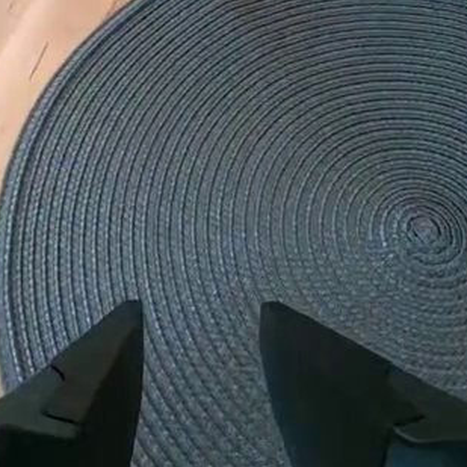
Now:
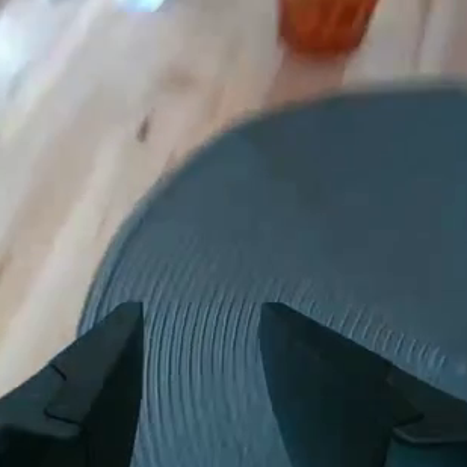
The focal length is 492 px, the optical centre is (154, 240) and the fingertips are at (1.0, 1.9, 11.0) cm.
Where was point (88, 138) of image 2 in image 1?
out of view
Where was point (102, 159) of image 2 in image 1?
out of view
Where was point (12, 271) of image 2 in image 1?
out of view
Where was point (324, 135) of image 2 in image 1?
out of view
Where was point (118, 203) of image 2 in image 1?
[55, 48]
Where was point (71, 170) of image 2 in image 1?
[0, 3]
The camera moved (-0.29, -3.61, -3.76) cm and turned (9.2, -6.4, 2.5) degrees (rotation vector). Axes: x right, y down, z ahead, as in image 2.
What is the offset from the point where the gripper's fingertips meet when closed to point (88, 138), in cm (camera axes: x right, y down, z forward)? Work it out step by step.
Match in image 1: out of view, so can't triangulate
Depth by eye ≈ 35.5 cm
Right of the camera = (x − centre x) × depth / focal length = (88 − 154) × 35.5 / 492 = -4.8 cm
Down from the camera = (y − centre y) × depth / focal length = (138 − 240) × 35.5 / 492 = -7.4 cm
Offset = (right, down, depth) − fingertips = (-4.8, -7.4, 35.5) − (1.0, 1.9, 11.0) = (-5.8, -9.3, 24.5) cm
Between the fingers? no
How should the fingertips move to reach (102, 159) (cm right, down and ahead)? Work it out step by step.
Match in image 1: out of view, so can't triangulate
Depth by eye ≈ 34.3 cm
Right of the camera = (x − centre x) × depth / focal length = (102 − 154) × 34.3 / 492 = -3.6 cm
Down from the camera = (y − centre y) × depth / focal length = (159 − 240) × 34.3 / 492 = -5.6 cm
Offset = (right, down, depth) − fingertips = (-3.6, -5.6, 34.3) − (1.0, 1.9, 11.0) = (-4.6, -7.5, 23.3) cm
Between the fingers? no
